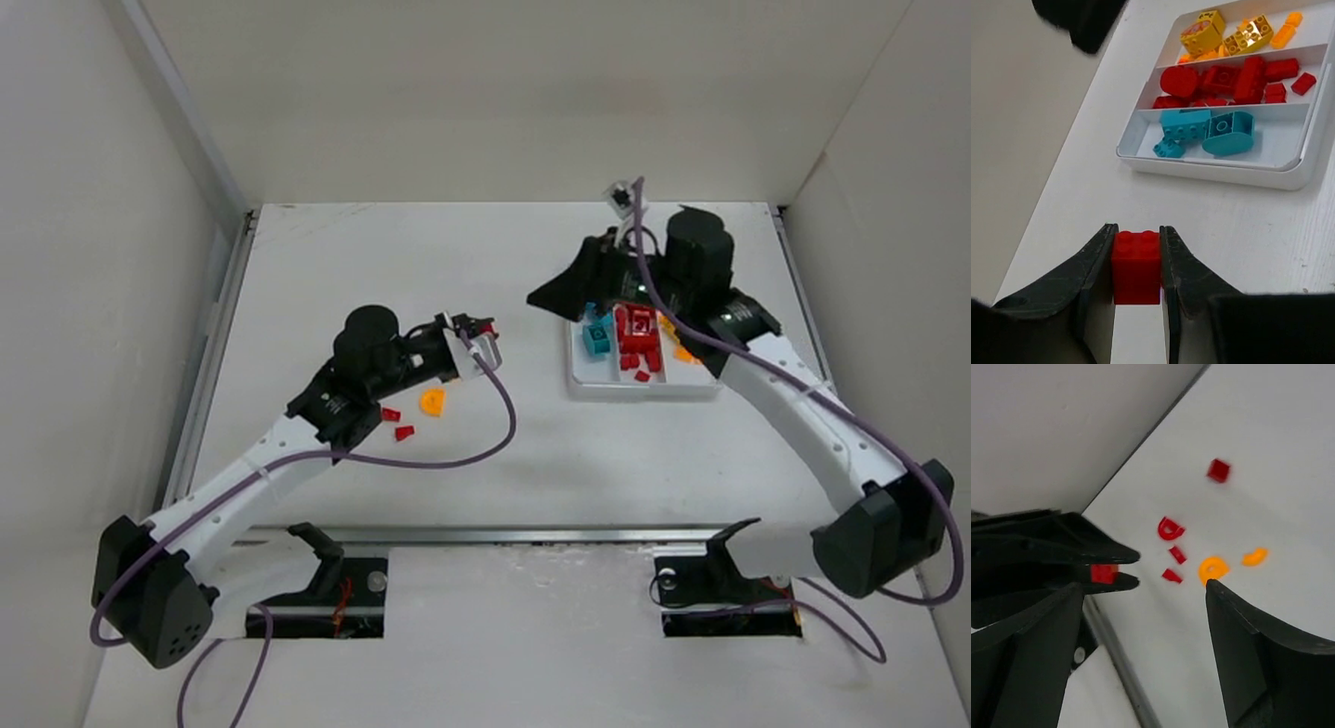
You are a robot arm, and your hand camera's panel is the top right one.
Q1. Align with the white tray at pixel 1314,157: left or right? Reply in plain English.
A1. I'd say right.

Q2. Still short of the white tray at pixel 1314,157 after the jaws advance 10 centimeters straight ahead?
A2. Yes.

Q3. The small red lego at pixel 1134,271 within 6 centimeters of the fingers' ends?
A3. Yes.

